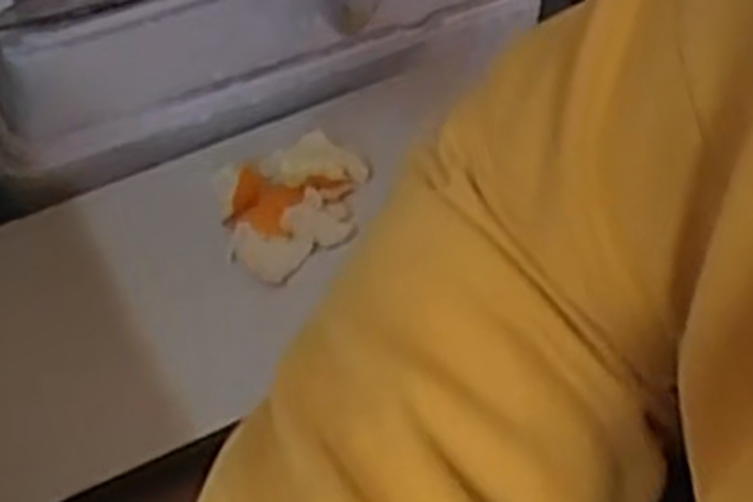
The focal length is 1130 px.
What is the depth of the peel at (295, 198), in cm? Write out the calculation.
Edges: (225, 229), (369, 166)
Real size ≈ 10.9 cm
Size in the image = sqrt((369 - 225)^2 + (229 - 166)^2) = 157 px
Depth = focal length * real size / size in the image = 1130 * 10.9 / 157 = 78.5 cm
